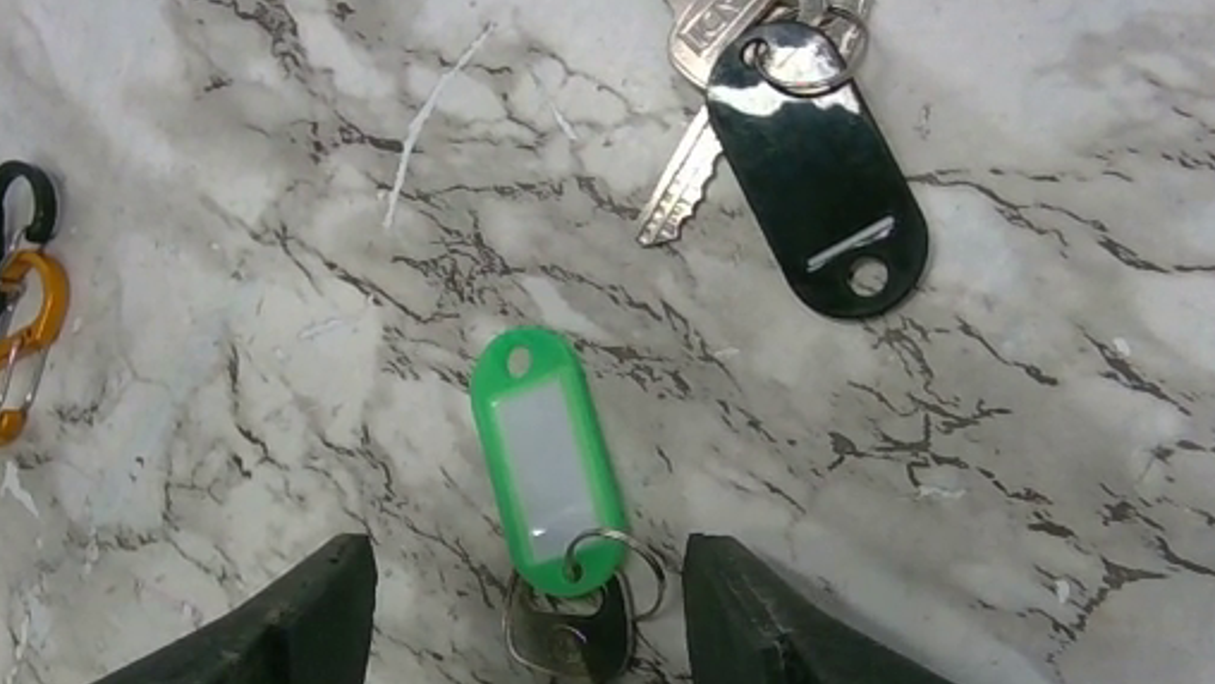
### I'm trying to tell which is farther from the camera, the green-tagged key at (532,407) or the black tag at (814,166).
The green-tagged key

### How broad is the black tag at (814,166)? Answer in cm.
Approximately 2.1 cm

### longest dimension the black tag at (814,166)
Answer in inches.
Approximately 1.9 in

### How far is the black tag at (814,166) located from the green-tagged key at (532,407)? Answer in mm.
Approximately 62 mm

